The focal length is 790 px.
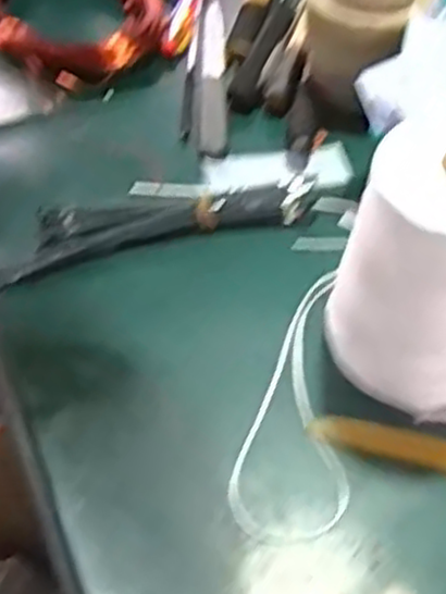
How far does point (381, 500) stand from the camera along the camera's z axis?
485mm

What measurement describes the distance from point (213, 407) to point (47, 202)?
22.5 centimetres

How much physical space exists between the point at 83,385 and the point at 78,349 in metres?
0.03

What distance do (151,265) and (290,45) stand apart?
0.32 m

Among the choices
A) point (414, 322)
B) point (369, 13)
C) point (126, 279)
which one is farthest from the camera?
point (369, 13)

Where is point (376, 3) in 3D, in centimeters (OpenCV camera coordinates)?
(13.0, -24.8, 65.3)

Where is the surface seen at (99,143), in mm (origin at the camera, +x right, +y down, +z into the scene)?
(-109, -136, 688)

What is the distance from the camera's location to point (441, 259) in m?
0.44

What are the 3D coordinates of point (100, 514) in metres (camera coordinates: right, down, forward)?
(-0.072, 0.128, 0.473)

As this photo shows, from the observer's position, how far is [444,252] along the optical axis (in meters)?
0.43

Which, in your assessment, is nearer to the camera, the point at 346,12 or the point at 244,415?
the point at 244,415

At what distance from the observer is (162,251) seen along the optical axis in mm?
603

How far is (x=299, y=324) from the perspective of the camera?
572mm

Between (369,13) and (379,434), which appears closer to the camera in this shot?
(379,434)

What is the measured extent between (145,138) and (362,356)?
0.30 m

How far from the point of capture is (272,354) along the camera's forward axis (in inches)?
21.85

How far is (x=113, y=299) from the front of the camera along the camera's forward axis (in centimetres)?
57.6

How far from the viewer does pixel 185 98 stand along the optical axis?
74.6 centimetres

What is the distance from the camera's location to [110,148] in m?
0.68

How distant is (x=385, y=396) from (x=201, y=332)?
0.14 m

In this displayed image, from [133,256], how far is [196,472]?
7.09 inches

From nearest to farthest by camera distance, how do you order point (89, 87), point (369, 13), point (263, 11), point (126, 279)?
point (126, 279) → point (369, 13) → point (89, 87) → point (263, 11)

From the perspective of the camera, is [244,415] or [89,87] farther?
[89,87]
